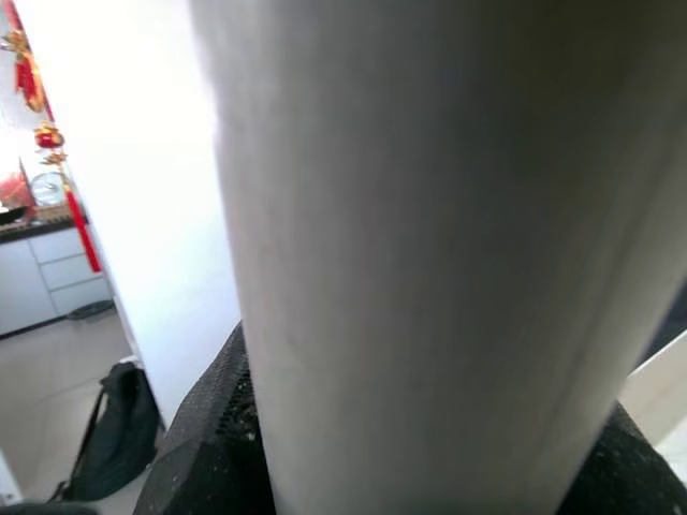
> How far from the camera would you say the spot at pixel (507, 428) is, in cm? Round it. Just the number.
6
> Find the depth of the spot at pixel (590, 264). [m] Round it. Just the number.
0.05
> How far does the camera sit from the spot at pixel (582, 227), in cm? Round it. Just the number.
4
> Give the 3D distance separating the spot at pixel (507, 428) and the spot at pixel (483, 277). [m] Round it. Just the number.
0.02
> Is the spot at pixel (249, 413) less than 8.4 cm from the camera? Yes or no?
yes
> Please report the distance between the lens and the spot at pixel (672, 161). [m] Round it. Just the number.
0.04
